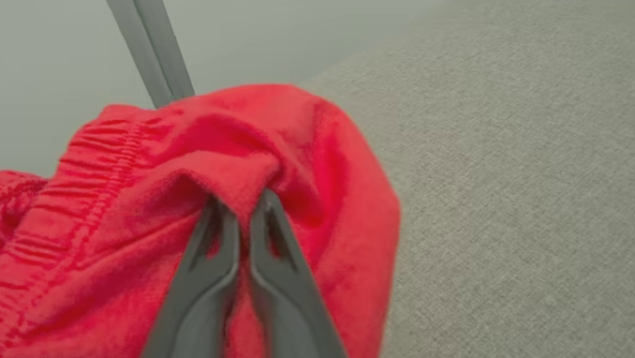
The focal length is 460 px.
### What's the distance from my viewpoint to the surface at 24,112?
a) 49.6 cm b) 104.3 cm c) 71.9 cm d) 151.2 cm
a)

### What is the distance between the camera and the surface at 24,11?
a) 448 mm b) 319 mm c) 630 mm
a)

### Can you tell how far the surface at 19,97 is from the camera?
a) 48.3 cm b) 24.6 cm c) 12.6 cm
a)

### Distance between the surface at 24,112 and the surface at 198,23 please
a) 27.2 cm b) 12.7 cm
a)

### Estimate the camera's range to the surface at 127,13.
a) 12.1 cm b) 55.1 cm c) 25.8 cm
b)

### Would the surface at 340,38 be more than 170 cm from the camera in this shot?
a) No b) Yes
a)

